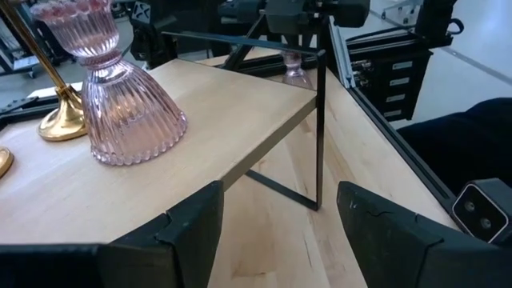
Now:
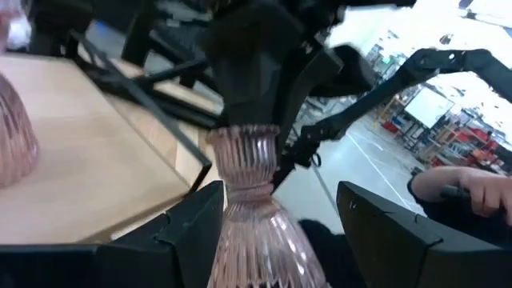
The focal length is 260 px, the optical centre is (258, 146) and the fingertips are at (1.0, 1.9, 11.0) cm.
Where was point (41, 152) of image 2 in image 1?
[187, 116]
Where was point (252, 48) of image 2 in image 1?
out of view
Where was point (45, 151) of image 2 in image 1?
[189, 115]
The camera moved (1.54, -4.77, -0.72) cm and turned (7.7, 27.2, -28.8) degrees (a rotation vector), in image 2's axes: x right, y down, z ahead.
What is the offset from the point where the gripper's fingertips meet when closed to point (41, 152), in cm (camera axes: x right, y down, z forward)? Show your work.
Match in image 1: (187, 116)
Lens distortion: small
With the camera's turn undone = (187, 116) rotated by (-7.7, -27.2, 28.8) degrees = (54, 73)
Disparity in y = 73 - 152 = -79 px
Pixels from centre = 73 - 146 = -73 px
Depth = (focal length * move down - pixels from centre * move ahead) / disparity = (260 * (-4.77) - (-73) * (-0.72)) / (-79) = (-1240.2 - 52.56) / (-79) = -1292.76 / (-79) = 16.4 cm
Right of the camera: about -13.9 cm
Down from the camera: about 0.4 cm
Offset = (right, down, depth) - fingertips = (-13.9, 0.4, 16.4) - (1.0, 1.9, 11.0) = (-14.9, -1.5, 5.4) cm
Would the fingertips close on that exact spot? no
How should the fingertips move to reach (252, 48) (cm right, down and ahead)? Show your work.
Match in image 1: out of view, so can't triangulate
Depth: about 13.5 cm
Right of the camera = (x - centre x) * depth / focal length = (252 - 258) * 13.5 / 260 = -0.3 cm
Down from the camera = (y - centre y) * depth / focal length = (48 - 146) * 13.5 / 260 = -5.1 cm
Offset = (right, down, depth) - fingertips = (-0.3, -5.1, 13.5) - (1.0, 1.9, 11.0) = (-1.3, -7.0, 2.5) cm
Would the fingertips close on that exact spot? no
